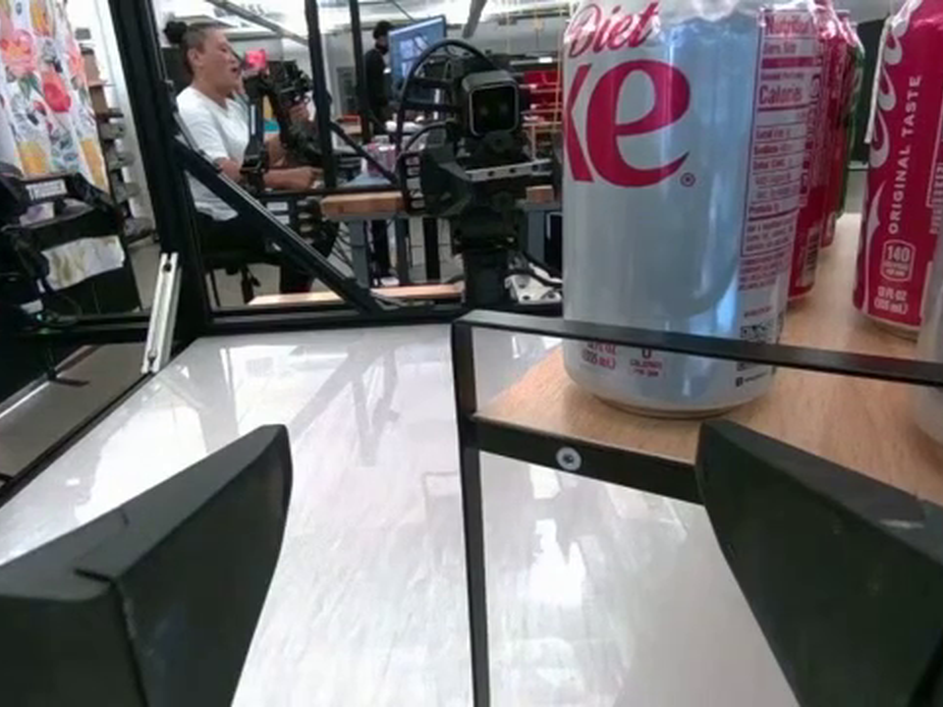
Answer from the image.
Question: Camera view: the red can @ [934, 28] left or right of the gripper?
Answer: right

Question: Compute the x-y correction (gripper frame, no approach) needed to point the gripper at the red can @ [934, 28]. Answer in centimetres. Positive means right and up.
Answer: 14.9, 8.4

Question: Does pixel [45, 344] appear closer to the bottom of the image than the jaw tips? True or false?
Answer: false

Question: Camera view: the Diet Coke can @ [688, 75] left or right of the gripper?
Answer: right

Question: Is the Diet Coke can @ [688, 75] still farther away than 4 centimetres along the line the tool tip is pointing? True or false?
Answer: true

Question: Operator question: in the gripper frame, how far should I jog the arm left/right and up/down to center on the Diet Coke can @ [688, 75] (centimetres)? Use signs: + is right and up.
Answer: 4.8, 6.6

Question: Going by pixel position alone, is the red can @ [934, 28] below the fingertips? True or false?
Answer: false

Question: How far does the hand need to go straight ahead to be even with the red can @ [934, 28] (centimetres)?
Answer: 13.3

